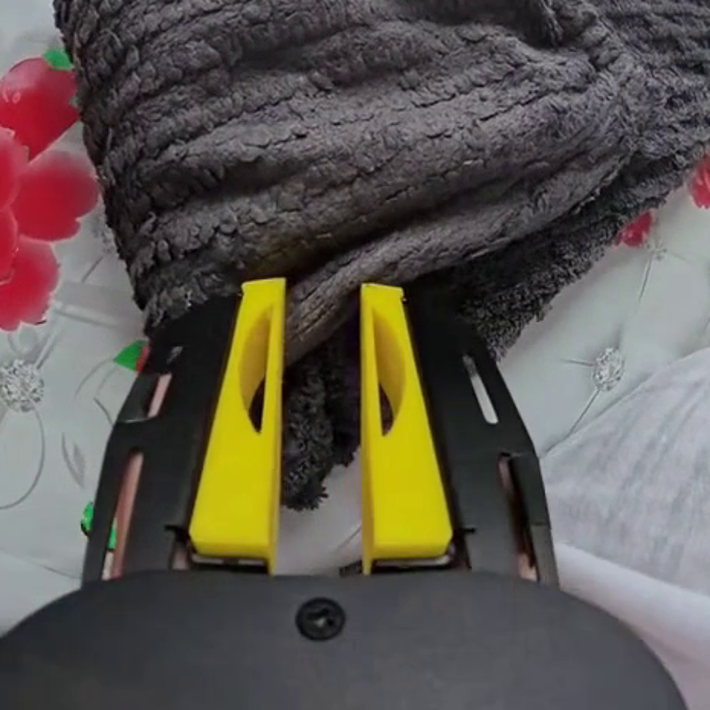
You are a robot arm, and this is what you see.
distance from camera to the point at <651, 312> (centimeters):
33
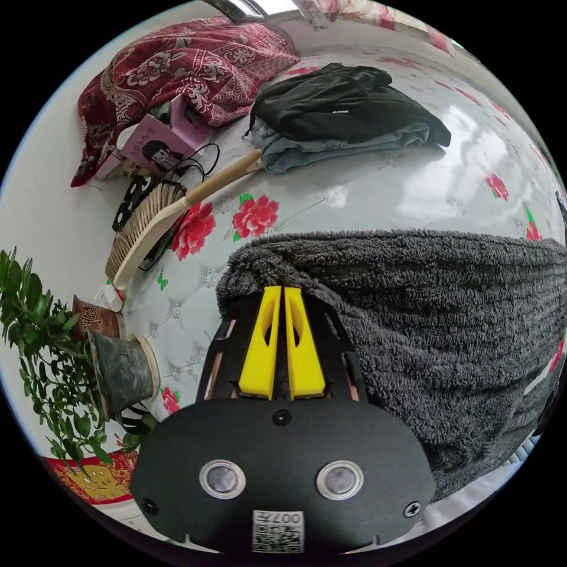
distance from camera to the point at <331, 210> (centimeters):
22
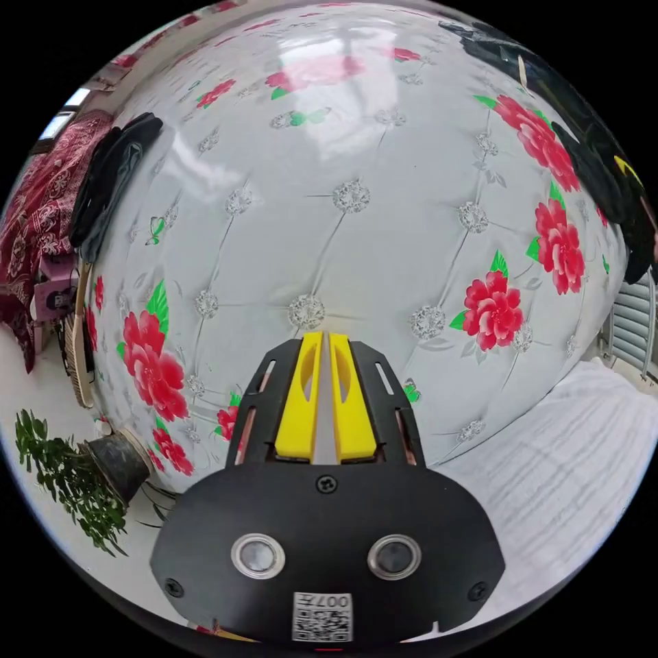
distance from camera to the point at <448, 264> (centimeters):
16
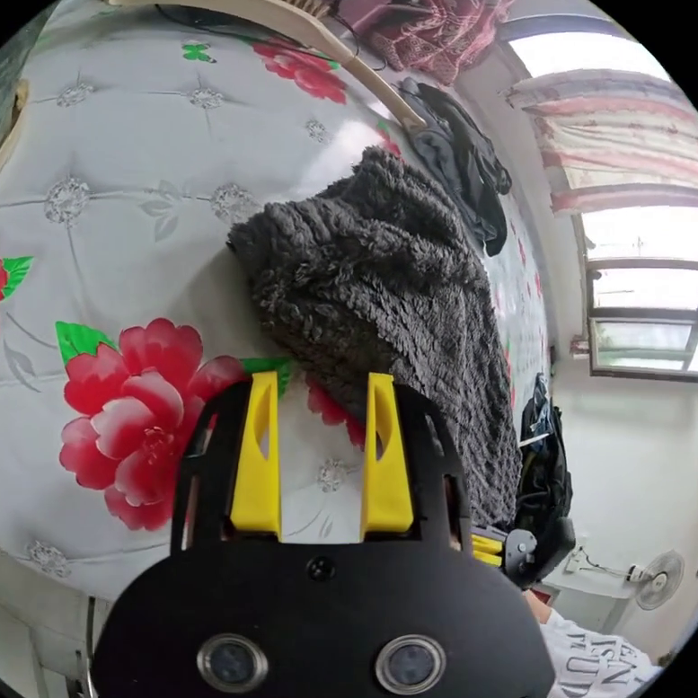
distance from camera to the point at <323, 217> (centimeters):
15
